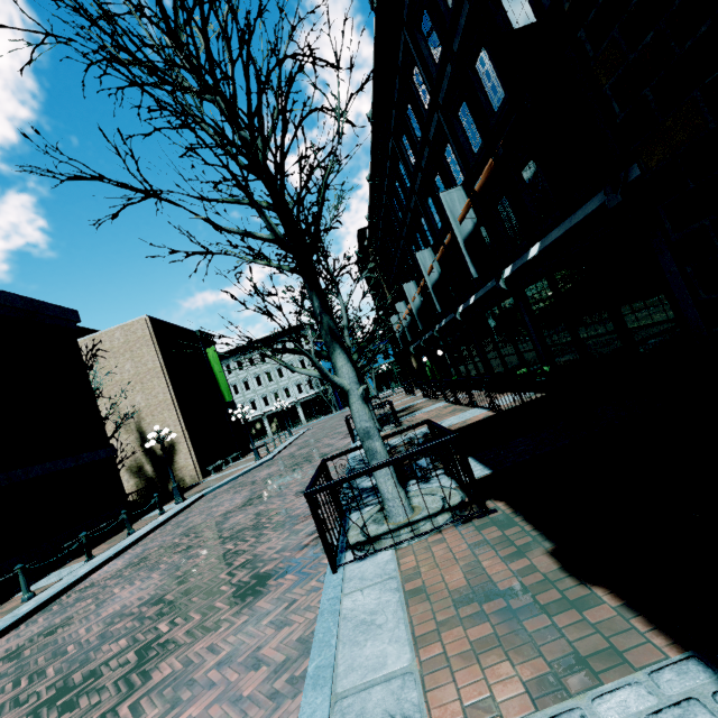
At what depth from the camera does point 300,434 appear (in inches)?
1232

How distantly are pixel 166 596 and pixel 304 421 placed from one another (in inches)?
1736

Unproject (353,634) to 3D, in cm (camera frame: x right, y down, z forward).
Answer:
(-4, 241, 314)

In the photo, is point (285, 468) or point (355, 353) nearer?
point (355, 353)

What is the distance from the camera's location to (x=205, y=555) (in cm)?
748

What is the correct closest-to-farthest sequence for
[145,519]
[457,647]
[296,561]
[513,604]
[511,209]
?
[457,647] < [513,604] < [296,561] < [511,209] < [145,519]

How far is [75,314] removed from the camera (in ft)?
57.2

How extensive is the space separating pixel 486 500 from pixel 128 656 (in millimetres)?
4982

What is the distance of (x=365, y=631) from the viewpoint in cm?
313

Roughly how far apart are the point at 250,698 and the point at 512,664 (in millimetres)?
2241

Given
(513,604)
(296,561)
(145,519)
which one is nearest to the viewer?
(513,604)

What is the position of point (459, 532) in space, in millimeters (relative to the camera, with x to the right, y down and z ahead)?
(1192, 2058, 4262)

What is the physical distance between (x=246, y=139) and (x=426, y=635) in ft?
21.8

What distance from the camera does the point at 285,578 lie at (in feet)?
16.6

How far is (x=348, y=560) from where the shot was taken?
14.9 feet

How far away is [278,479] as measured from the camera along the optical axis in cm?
1341

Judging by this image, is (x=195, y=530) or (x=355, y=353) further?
(x=195, y=530)

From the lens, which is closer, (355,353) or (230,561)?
(355,353)

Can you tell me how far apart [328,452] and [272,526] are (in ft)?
25.4

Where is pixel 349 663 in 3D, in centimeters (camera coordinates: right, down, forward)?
(-7, 239, 282)

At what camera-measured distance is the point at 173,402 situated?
2417cm

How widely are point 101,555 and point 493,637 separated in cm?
1272

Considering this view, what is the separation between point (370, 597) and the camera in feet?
11.8
